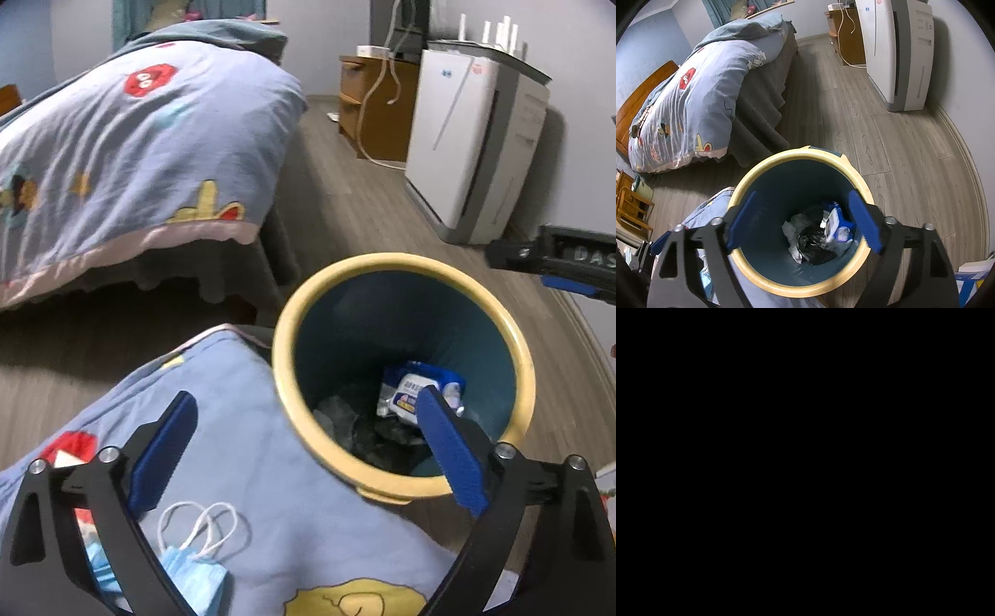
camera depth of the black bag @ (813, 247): 31.2 centimetres.
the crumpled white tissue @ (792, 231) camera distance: 38.7 centimetres.
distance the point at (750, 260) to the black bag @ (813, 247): 17.0 centimetres.
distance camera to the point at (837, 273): 15.0 centimetres.
